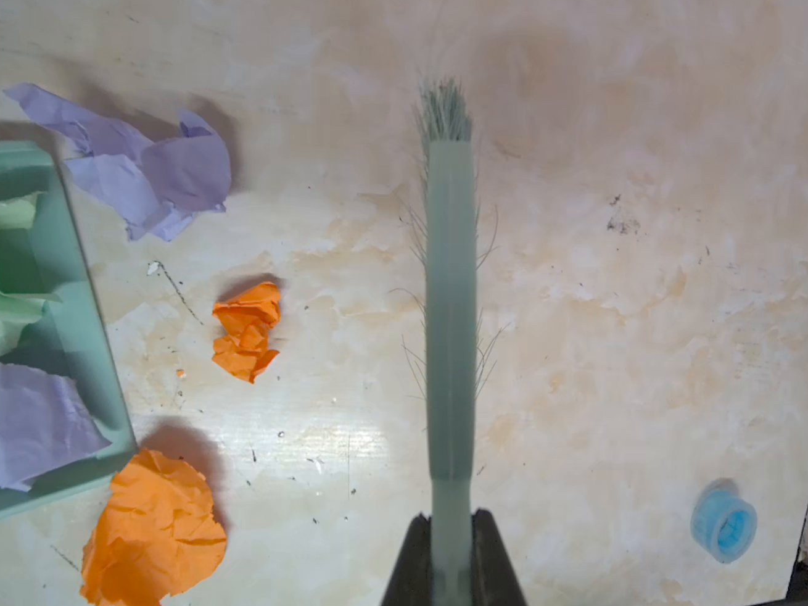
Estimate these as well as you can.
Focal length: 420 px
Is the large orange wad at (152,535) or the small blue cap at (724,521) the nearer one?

Between the small blue cap at (724,521) and the large orange wad at (152,535), the nearer to the camera turns out to be the large orange wad.

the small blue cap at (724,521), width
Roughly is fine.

The real-world width of the small blue cap at (724,521) is close to 5 centimeters.

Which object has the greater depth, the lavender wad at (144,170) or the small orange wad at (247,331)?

Seen from the camera, of the lavender wad at (144,170) and the small orange wad at (247,331) the further one is the small orange wad.

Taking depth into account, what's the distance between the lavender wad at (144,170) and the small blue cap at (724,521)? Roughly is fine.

Measured in 3D, the distance from the lavender wad at (144,170) to the small blue cap at (724,521) is 43 centimeters.

